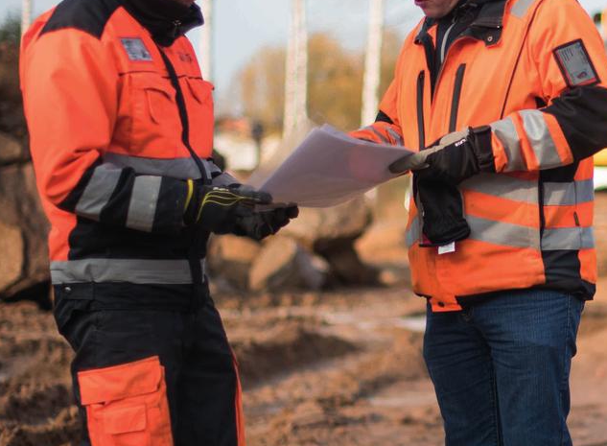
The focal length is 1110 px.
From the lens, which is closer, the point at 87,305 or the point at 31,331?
the point at 87,305

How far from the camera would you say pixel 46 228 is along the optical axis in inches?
368

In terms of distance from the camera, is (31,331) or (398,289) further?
(398,289)

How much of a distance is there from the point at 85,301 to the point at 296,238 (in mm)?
9923

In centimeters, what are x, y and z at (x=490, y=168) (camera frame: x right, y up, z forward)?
(52, 15, 310)

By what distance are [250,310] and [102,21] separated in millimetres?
8150

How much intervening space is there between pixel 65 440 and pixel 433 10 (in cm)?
350

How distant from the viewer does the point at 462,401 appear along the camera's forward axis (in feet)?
11.0

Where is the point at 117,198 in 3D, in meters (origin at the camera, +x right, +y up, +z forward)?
(-0.48, 0.06, 2.83)

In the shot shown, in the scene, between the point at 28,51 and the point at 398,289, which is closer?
the point at 28,51

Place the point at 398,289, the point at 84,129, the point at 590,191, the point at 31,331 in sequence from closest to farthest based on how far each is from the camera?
the point at 84,129, the point at 590,191, the point at 31,331, the point at 398,289

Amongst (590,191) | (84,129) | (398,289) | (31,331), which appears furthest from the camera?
(398,289)

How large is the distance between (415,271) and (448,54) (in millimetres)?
671

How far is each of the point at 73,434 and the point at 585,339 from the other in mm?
5452

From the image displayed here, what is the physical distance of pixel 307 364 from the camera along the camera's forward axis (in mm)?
8721

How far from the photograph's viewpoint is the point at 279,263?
12.2 meters

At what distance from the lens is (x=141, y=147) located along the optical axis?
9.83ft

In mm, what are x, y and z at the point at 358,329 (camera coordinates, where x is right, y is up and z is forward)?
(504, -980, 10281)

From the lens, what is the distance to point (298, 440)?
633 centimetres

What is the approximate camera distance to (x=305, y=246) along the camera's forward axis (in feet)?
42.8

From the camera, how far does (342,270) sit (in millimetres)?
13485

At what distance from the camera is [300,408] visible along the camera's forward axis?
717 centimetres

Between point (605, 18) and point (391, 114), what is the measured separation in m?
9.64
